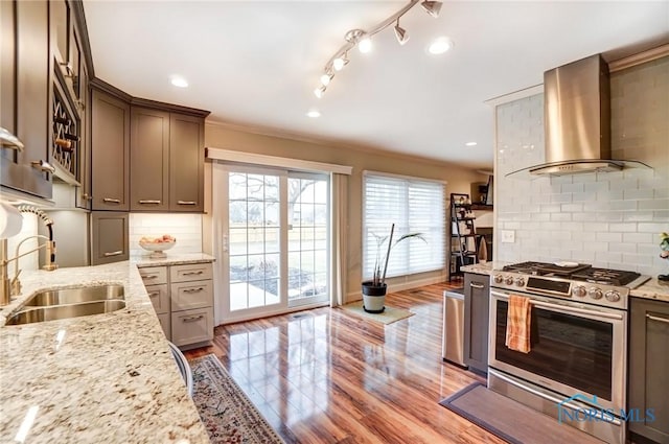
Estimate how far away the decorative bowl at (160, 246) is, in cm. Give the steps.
Endpoints: (139, 244), (176, 241)
Physical size ≈ 38.3 cm
Size in pixels = √((176 - 139)² + (244 - 241)²) = 37 px
Focal length ≈ 320 px
Distance = focal length × physical size / size in pixels = 320 × 38.3 / 37 = 331.2 cm
